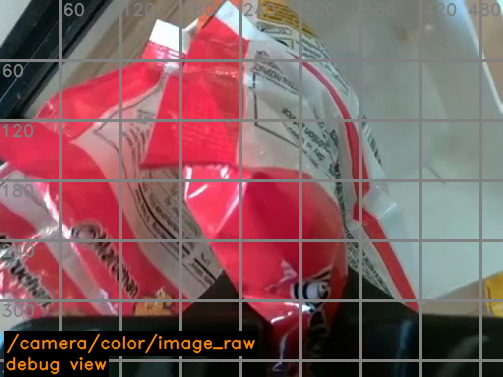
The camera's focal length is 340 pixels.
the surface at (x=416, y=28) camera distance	166 mm
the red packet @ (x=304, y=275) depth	66 mm
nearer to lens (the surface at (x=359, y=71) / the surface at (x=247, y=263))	the surface at (x=247, y=263)
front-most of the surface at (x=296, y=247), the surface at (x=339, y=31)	the surface at (x=296, y=247)
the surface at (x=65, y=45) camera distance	181 mm
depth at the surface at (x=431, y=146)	193 mm
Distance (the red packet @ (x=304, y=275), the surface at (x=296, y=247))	6 mm
